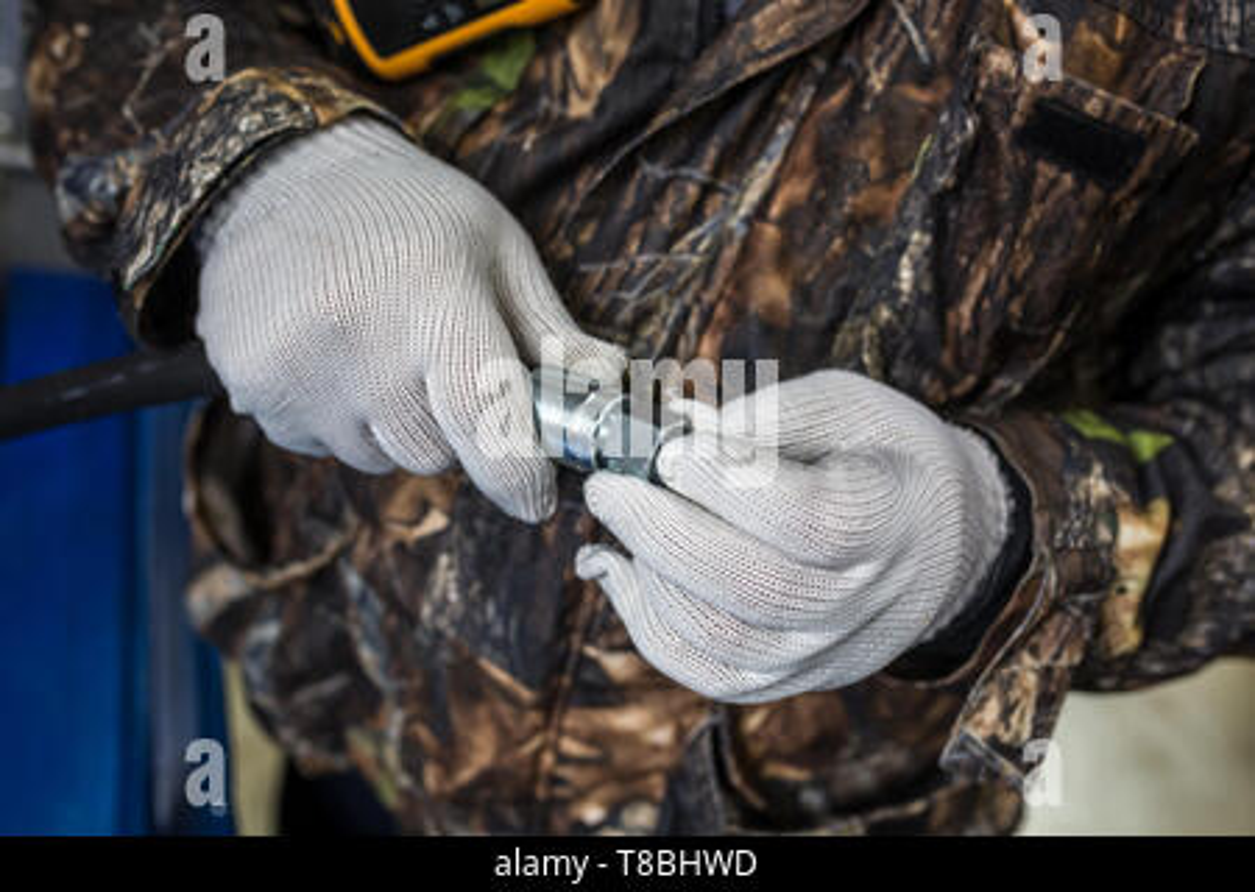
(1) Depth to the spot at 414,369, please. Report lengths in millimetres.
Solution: 537 mm
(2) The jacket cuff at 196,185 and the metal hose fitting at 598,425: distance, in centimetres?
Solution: 18.0 cm
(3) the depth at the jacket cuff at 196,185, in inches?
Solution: 22.5 in
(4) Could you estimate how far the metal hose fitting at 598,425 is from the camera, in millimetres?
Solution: 515 mm
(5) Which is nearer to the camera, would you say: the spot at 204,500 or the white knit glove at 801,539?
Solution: the white knit glove at 801,539
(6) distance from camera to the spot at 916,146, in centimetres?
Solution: 57.9 cm
